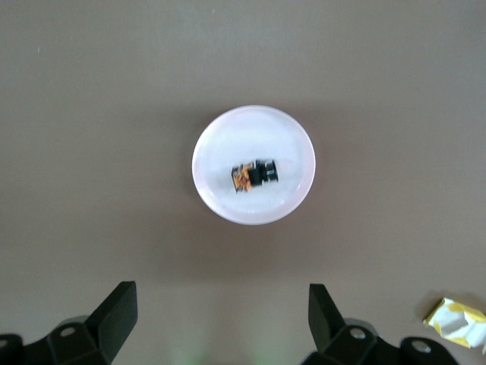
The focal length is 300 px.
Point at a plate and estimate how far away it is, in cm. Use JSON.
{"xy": [245, 134], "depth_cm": 44.0}
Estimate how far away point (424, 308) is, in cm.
57.2
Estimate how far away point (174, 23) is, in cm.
38.9
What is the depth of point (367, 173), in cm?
47.0
